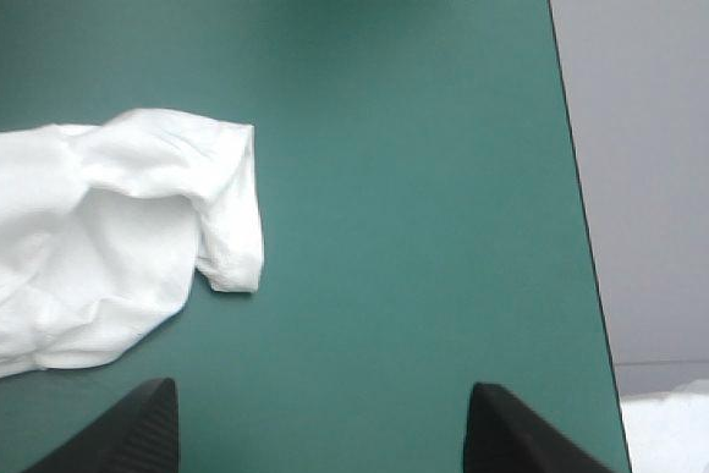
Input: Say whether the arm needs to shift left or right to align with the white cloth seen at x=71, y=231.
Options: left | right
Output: left
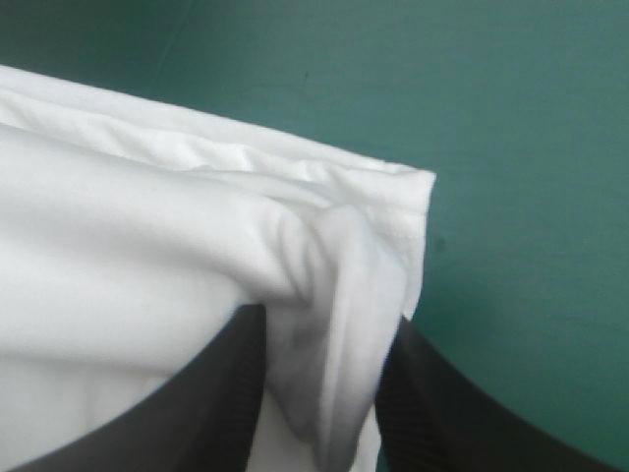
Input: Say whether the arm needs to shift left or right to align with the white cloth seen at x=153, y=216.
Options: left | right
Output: left
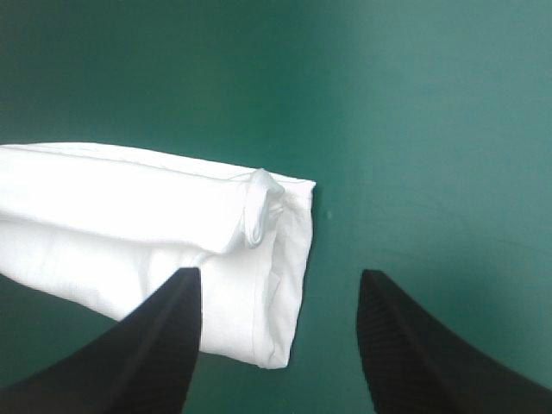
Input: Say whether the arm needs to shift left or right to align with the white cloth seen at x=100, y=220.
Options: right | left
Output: left
